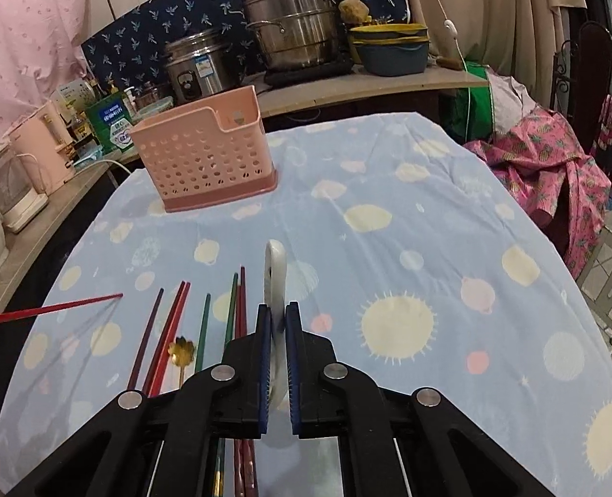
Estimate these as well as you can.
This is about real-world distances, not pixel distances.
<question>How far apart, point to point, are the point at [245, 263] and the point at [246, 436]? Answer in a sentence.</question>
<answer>The distance separating the point at [245, 263] and the point at [246, 436] is roughly 25.9 cm.</answer>
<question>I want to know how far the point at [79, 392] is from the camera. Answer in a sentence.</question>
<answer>The point at [79, 392] is at a depth of 22.0 cm.</answer>
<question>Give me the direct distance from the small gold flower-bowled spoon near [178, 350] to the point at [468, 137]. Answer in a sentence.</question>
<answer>The distance of the small gold flower-bowled spoon near [178, 350] from the point at [468, 137] is about 96.5 cm.</answer>
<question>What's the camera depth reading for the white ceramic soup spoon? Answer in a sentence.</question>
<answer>The estimated depth of the white ceramic soup spoon from the camera is 11.6 cm.</answer>
